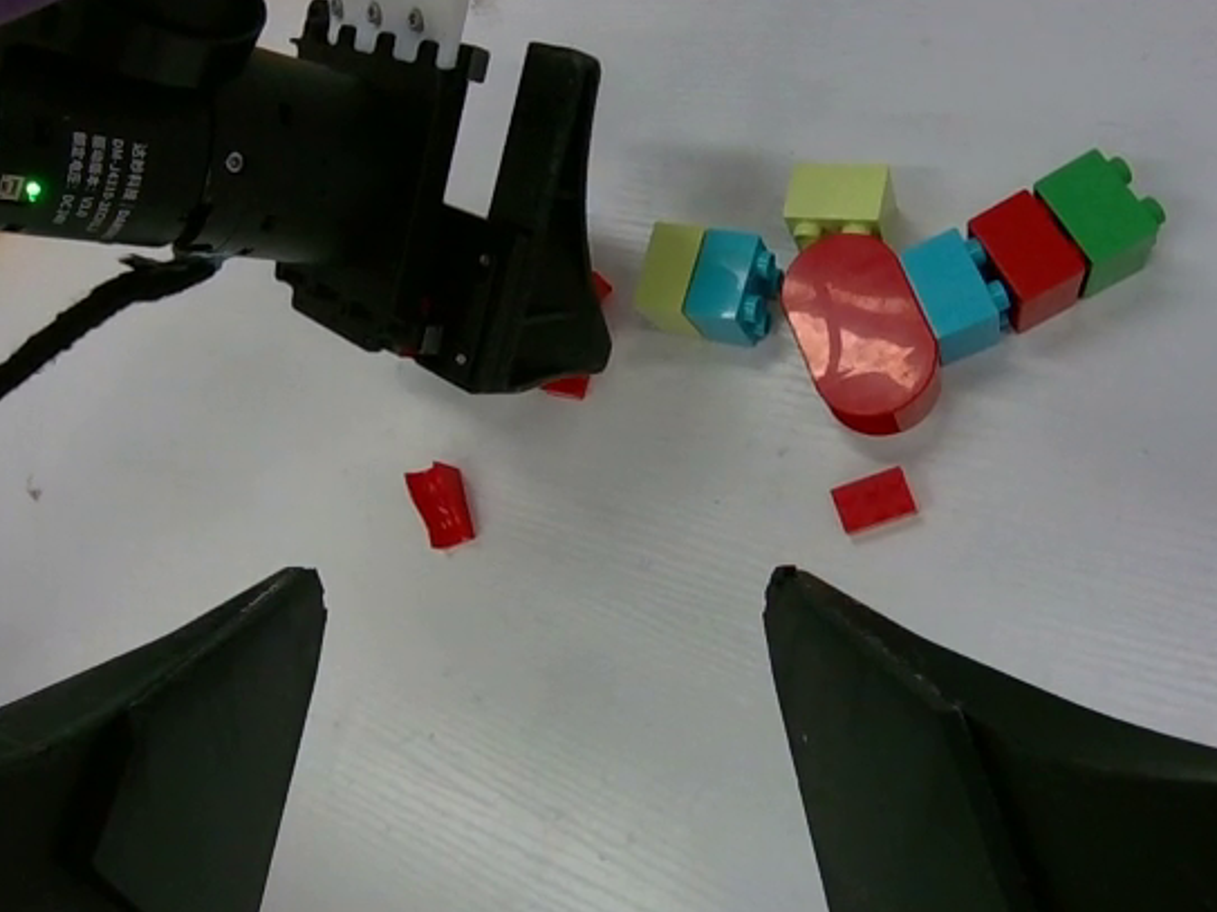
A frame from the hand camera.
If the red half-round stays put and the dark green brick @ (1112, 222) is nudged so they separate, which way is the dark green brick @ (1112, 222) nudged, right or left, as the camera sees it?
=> Right.
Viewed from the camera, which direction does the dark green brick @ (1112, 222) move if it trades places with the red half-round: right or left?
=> Left.
